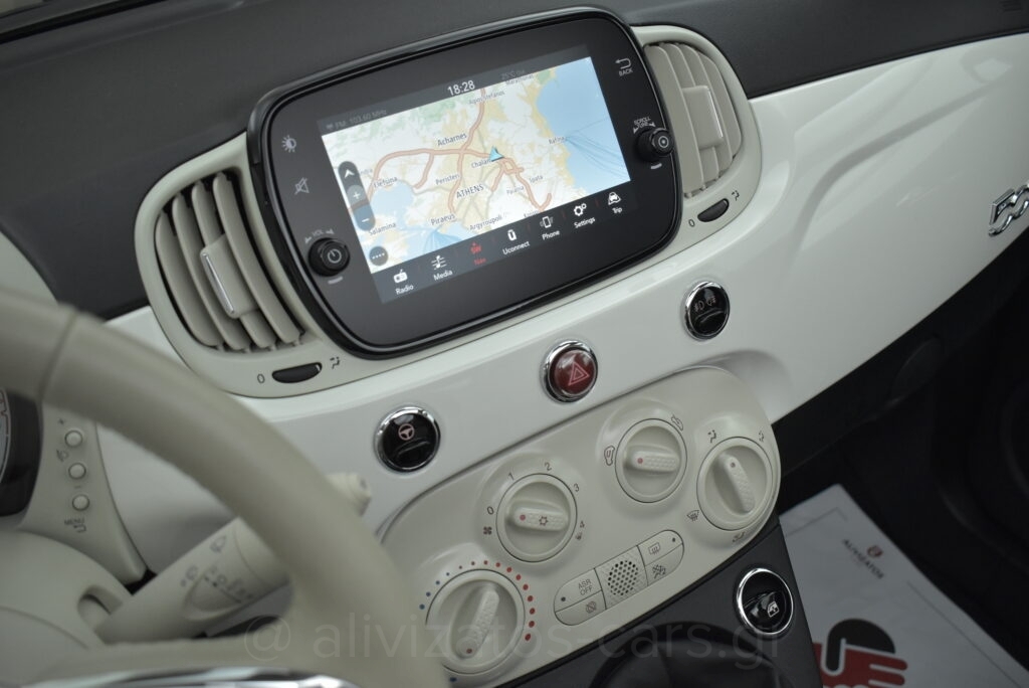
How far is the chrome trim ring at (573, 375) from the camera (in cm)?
48.5
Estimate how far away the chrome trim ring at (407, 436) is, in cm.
45.3
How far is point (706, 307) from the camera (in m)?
0.514
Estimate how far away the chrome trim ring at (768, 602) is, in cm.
52.9
